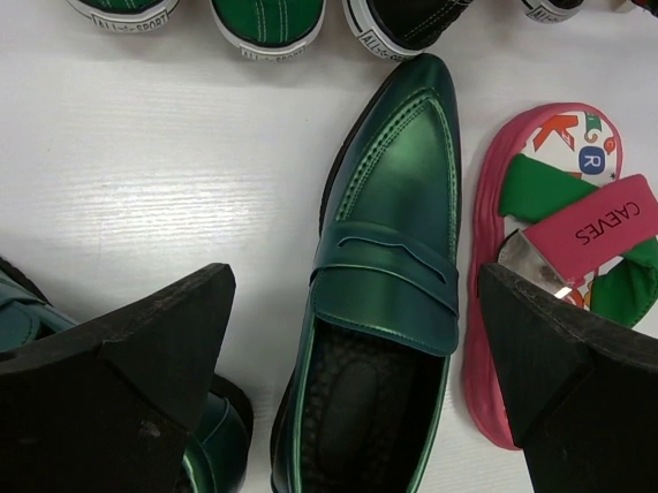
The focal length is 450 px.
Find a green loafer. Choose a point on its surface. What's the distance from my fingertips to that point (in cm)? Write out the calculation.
Where the fingertips would meet: pixel (354, 272), depth ≈ 14.9 cm
Green loafer: pixel (398, 205), depth ≈ 26.7 cm
Ahead = object depth − fingertip depth = 26.7 − 14.9 = 11.8 cm
Right of the fingertips ≈ 2.1 cm
Down from the fingertips ≈ -2.6 cm
Total distance = √(ahead² + right² + down²) = √(11.8² + 2.1² + (-2.6)²) = 12.3 cm
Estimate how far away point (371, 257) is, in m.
0.244
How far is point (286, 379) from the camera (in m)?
0.304
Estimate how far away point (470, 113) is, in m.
0.350
